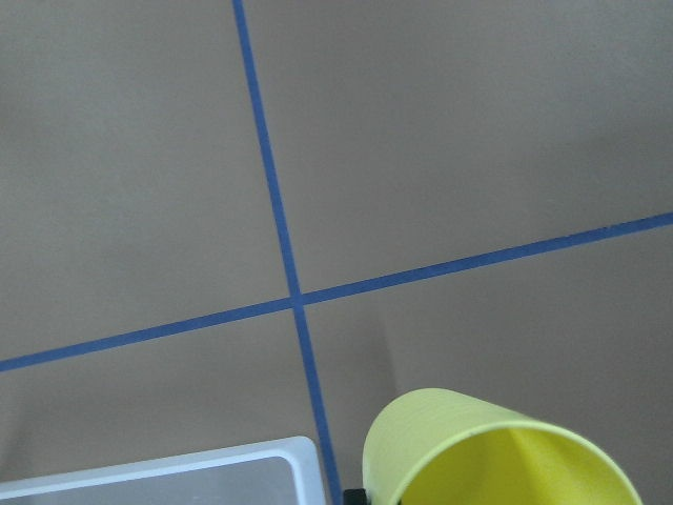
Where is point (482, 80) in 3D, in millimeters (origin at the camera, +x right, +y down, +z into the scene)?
(130, -156, 437)

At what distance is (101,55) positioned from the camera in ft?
1.624

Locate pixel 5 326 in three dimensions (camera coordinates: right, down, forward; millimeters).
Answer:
(-312, 67, 460)

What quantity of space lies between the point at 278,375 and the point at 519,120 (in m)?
0.304

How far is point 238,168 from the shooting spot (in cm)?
45.5

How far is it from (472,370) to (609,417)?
0.107 metres

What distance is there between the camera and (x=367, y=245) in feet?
1.398

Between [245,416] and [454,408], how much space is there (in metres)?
0.264

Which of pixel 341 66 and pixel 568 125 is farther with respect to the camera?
pixel 341 66

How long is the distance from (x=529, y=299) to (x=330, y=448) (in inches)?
8.02

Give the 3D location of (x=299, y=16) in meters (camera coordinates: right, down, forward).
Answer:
(-0.037, -0.231, 0.472)

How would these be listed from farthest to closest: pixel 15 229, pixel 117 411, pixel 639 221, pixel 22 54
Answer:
pixel 22 54 > pixel 15 229 > pixel 117 411 > pixel 639 221

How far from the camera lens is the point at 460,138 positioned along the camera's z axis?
43.1cm

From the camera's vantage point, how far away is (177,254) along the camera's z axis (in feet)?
1.472

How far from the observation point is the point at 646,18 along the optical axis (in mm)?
426

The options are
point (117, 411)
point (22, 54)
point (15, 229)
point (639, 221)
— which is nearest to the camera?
point (639, 221)

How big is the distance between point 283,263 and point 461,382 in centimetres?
18.0

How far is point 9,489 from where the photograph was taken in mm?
348

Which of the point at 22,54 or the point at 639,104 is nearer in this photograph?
the point at 639,104

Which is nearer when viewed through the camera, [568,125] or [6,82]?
[568,125]

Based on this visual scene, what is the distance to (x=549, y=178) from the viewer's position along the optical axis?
41.4cm

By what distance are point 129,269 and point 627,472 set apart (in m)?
0.446

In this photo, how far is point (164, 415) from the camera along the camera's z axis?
1.395ft
